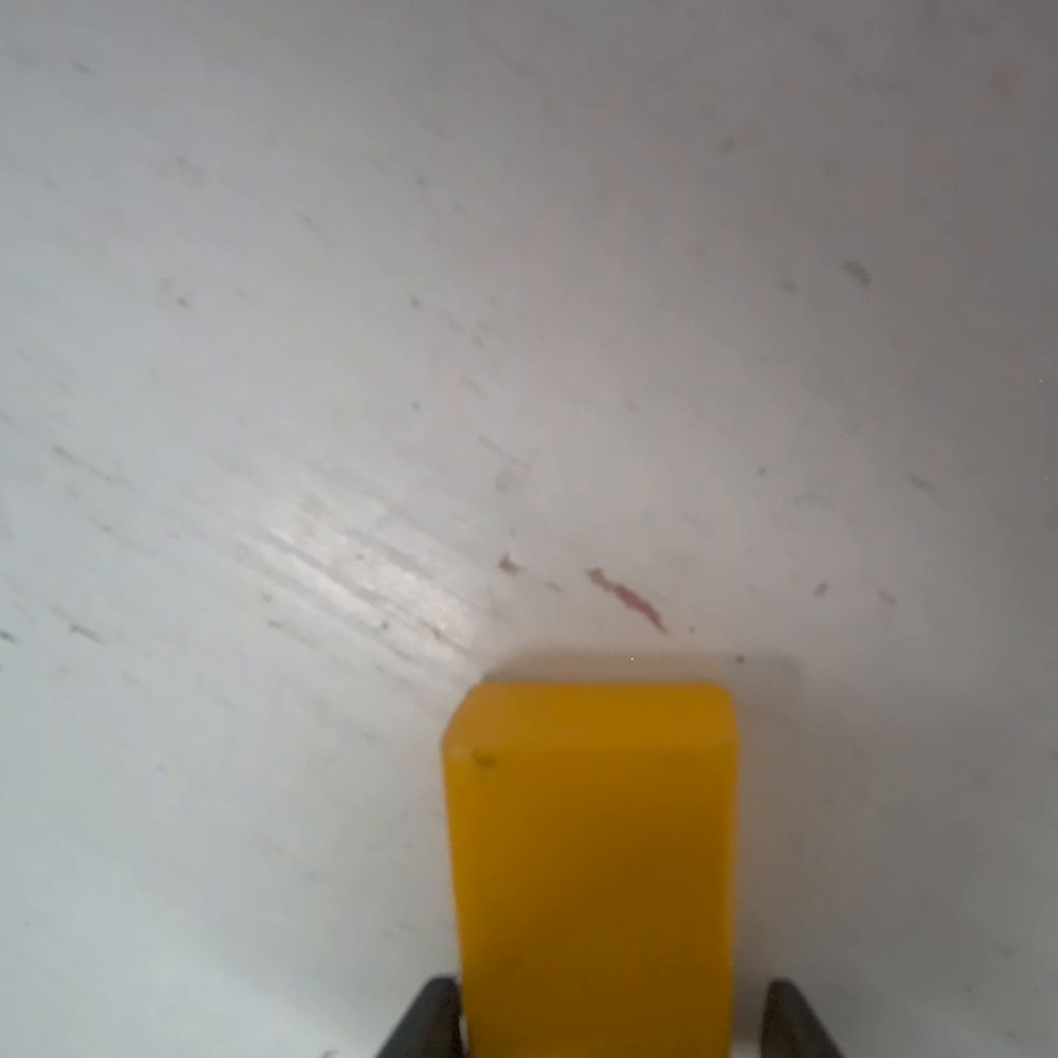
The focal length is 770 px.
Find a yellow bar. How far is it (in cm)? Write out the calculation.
Location: (591, 776)
Edges: (462, 980), (731, 980)
Size in the image = 731 - 462 = 269 px
Actual size ≈ 2.7 cm
Distance from the camera = focal length × actual size / size in the image = 770 × 2.7 / 269 = 7.7 cm
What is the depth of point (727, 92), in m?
0.071
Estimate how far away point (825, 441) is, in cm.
7.9
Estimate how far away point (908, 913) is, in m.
0.093
